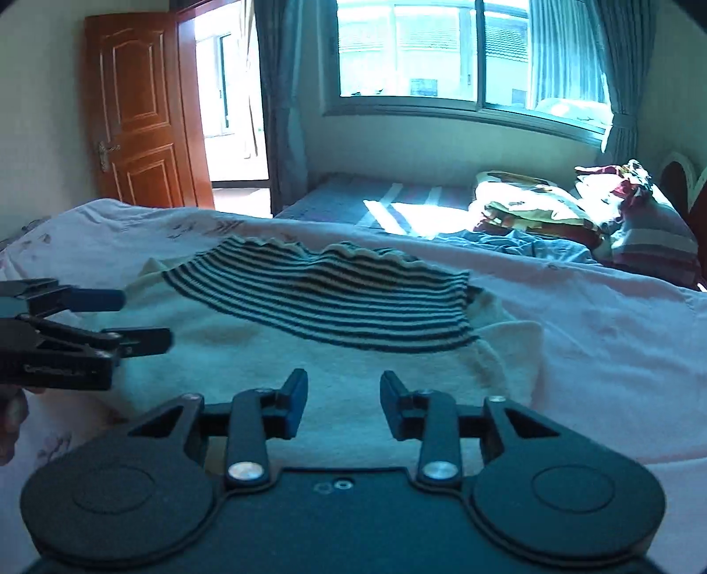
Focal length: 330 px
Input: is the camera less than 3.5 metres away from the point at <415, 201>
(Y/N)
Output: Y
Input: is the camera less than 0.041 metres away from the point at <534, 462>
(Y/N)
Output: N
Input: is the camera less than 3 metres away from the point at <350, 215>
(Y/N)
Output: Y
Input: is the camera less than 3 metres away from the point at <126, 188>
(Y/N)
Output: Y
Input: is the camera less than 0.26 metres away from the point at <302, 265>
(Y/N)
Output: N
